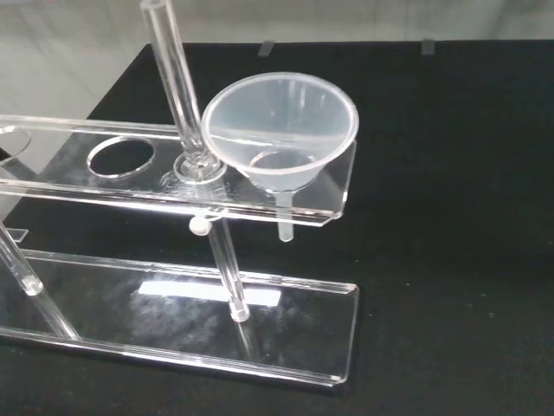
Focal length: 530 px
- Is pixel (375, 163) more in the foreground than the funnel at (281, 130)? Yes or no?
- no
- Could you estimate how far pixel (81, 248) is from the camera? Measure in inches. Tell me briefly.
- The range from the camera to pixel (81, 248) is 22.0 in.
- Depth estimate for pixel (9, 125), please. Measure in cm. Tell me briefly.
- Pixel (9, 125) appears at a camera distance of 39.5 cm.
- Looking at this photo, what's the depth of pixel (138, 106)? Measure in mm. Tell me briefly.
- Pixel (138, 106) appears at a camera distance of 754 mm.
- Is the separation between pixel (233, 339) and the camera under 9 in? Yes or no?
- no
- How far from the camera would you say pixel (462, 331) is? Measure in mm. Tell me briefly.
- The estimated depth of pixel (462, 331) from the camera is 437 mm.
